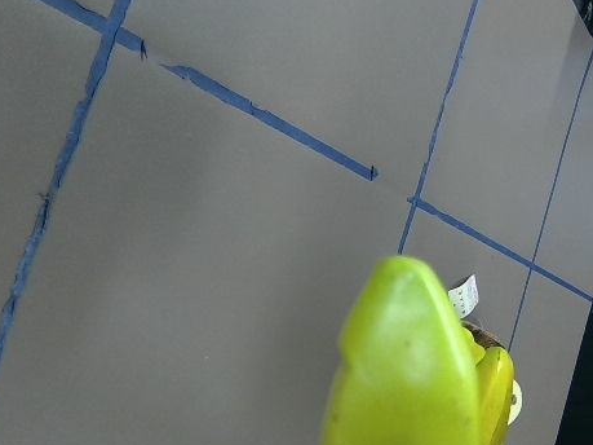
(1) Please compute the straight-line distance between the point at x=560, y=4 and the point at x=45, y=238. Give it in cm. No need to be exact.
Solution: 81 centimetres
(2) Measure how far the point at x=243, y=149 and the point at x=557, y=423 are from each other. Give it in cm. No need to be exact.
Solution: 106 centimetres
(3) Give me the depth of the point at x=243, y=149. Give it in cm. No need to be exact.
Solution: 47 centimetres
